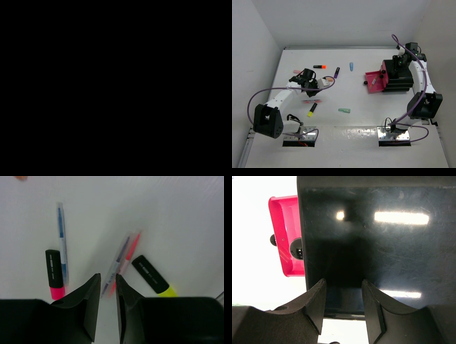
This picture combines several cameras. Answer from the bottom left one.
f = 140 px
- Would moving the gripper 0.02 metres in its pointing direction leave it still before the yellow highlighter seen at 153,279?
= yep
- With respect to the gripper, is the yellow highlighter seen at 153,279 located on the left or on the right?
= right
